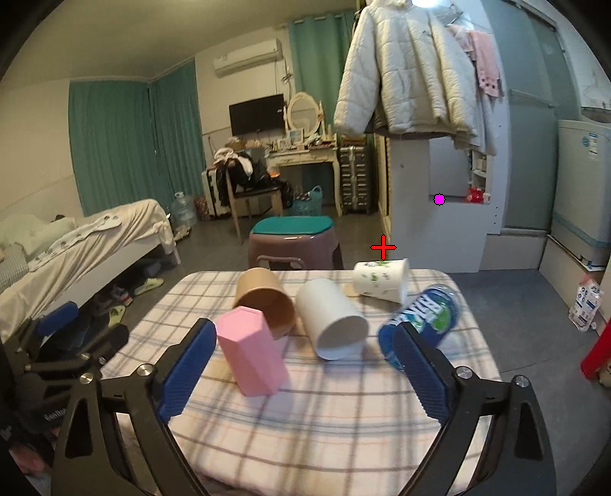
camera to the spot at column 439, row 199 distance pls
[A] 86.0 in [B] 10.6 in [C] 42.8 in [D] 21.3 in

[C] 42.8 in

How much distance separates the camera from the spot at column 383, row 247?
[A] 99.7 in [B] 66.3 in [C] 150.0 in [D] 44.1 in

[B] 66.3 in

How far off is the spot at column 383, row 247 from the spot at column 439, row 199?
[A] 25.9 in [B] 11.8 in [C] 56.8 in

[A] 25.9 in

